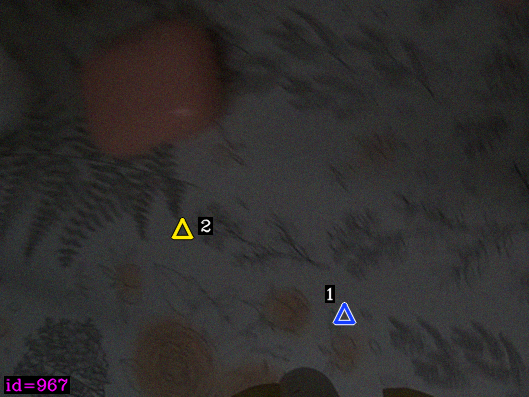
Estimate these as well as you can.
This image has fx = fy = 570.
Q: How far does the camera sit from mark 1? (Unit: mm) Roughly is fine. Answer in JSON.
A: {"estimate_mm": 207}
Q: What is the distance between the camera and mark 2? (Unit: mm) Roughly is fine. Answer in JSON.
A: {"estimate_mm": 237}
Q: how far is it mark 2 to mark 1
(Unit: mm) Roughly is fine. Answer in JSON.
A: {"estimate_mm": 76}
